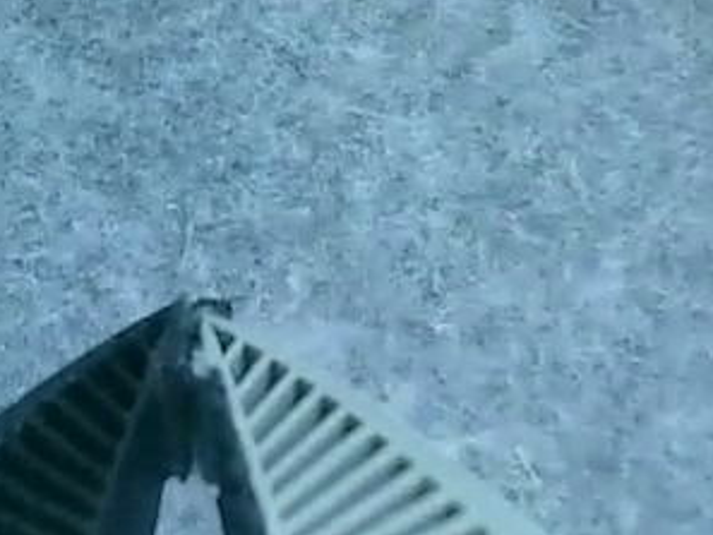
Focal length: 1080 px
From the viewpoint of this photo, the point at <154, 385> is 116 millimeters away.
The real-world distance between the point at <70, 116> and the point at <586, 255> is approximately 91 millimeters.
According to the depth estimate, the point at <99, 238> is 182 millimeters from the camera.
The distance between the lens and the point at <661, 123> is 188 millimeters.
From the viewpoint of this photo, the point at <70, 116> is 184 millimeters away.
